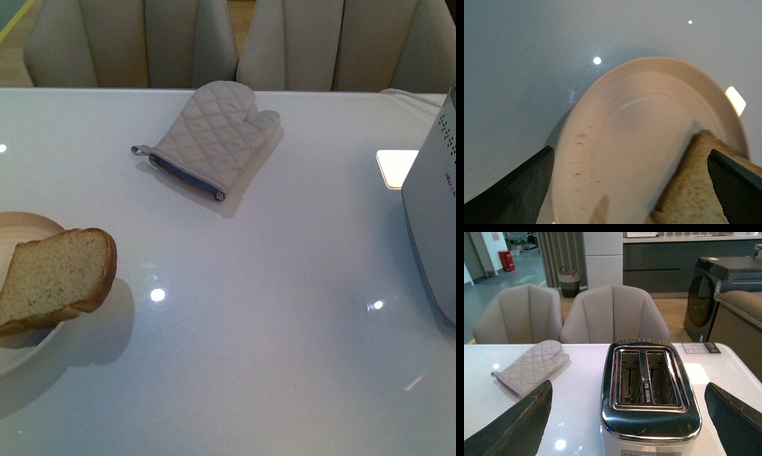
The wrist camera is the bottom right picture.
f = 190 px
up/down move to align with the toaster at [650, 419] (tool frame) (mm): 145 down
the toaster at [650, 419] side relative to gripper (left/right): right
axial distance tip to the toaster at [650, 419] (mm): 94
